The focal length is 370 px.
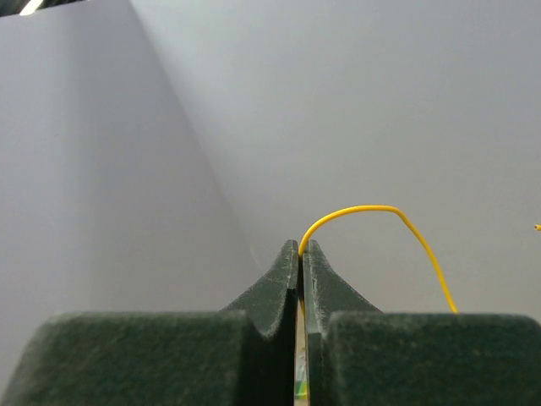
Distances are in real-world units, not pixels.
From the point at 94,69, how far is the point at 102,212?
0.996 feet

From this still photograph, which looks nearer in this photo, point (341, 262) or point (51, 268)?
point (51, 268)

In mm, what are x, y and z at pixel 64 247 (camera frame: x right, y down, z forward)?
(-408, 89, 767)

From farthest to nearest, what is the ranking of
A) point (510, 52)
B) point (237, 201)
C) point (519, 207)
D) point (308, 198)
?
point (237, 201) → point (308, 198) → point (519, 207) → point (510, 52)

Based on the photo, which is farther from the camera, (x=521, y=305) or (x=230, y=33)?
(x=230, y=33)

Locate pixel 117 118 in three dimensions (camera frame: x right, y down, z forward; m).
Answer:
(-0.335, -0.186, 0.846)

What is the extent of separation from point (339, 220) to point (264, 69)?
0.35 metres

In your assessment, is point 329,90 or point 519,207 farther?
point 329,90

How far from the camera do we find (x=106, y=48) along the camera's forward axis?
0.83 meters

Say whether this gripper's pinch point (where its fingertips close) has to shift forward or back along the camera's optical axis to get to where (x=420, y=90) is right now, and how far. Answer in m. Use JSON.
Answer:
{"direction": "forward", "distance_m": 0.393}

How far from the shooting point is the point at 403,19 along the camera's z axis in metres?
0.51

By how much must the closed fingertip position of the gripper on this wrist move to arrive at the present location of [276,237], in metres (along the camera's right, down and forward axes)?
(0.007, 0.074, 0.840)

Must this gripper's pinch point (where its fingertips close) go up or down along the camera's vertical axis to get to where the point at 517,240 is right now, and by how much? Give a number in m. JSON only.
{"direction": "down", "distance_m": 0.044}

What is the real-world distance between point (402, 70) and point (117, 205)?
647mm

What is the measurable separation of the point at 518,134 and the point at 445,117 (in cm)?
10.3

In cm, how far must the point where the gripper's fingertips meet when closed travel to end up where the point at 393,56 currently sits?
49.3

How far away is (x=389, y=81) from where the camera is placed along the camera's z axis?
568mm

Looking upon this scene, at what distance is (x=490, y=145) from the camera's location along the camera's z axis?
20.31 inches

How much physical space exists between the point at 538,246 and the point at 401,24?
0.41 m

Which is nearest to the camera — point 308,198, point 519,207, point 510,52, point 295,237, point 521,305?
point 510,52

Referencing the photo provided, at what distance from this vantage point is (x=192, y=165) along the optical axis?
0.97m

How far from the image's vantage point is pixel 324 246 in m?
0.89

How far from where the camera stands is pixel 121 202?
0.85 m

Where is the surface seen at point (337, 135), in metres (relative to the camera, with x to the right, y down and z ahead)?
(0.127, -0.126, 0.685)

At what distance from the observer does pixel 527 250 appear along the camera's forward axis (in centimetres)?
56.2

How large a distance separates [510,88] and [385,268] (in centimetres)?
45.0

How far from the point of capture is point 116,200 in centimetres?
83.9
